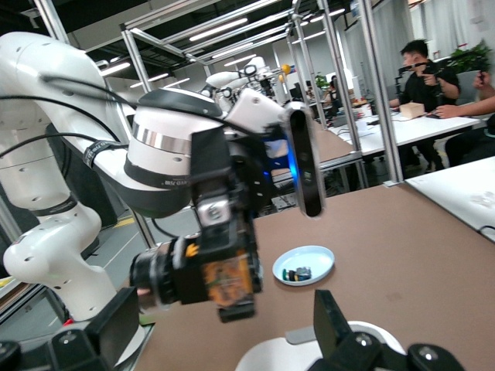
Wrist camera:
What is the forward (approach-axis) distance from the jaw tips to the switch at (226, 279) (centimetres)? 5.5 centimetres
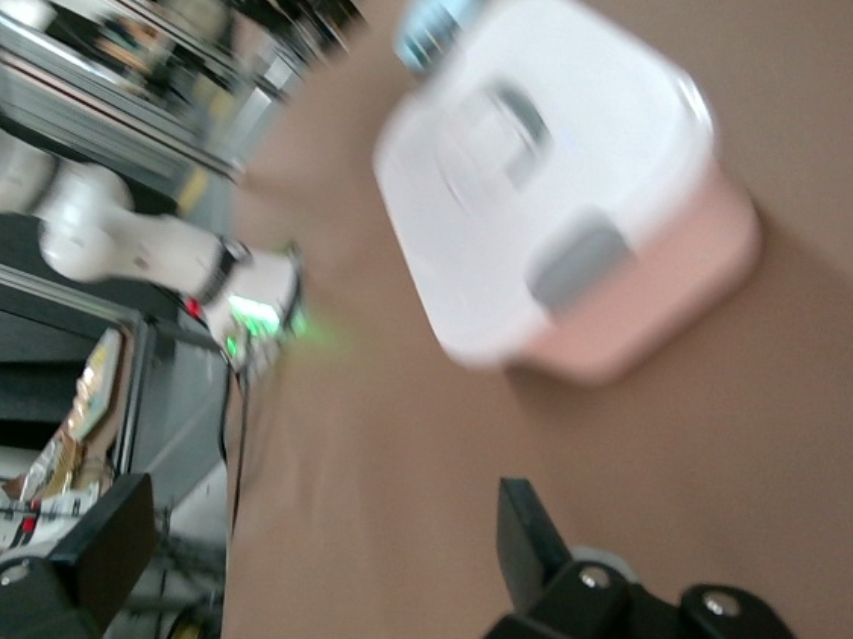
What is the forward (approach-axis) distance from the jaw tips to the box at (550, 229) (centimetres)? 23.3 centimetres
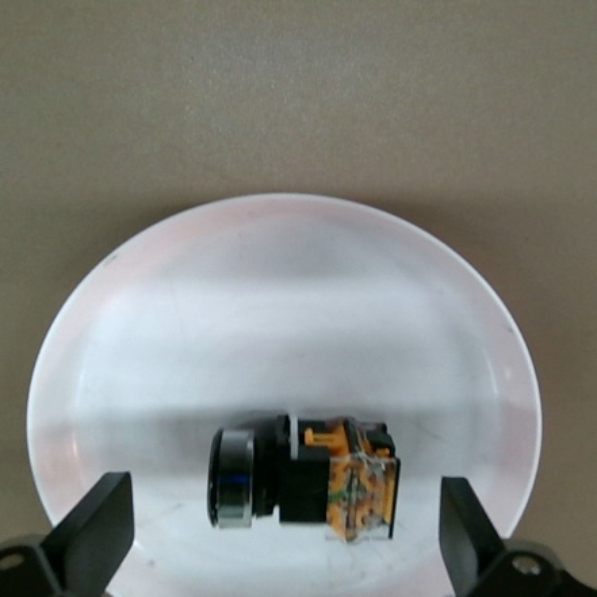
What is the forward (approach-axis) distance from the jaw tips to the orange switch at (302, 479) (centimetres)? 1.7 centimetres
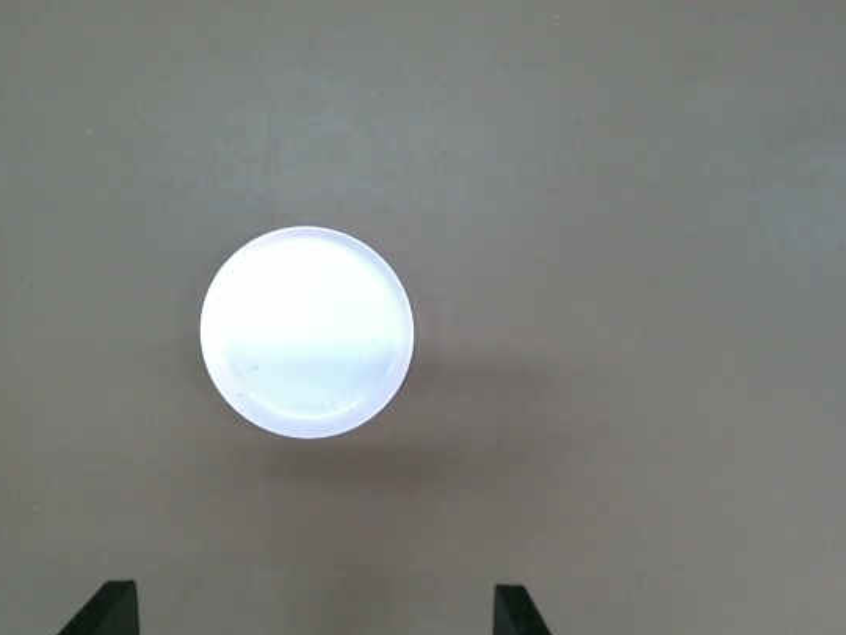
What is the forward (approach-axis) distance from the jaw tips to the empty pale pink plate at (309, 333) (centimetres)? 38.7 centimetres
